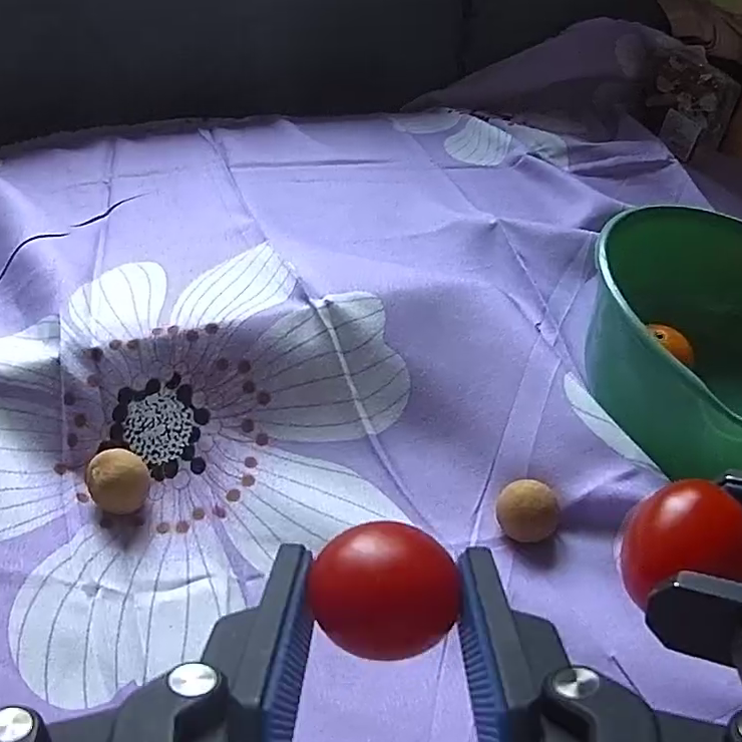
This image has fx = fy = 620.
In this shot, the vertical image direction of the red tomato at (x=383, y=590) with respect to the dark sofa bolster is down.
With respect to the red tomato at (x=383, y=590), the dark sofa bolster is positioned to the left in the frame.
the red tomato at (x=383, y=590) is the destination; in depth from the camera, the dark sofa bolster goes closer
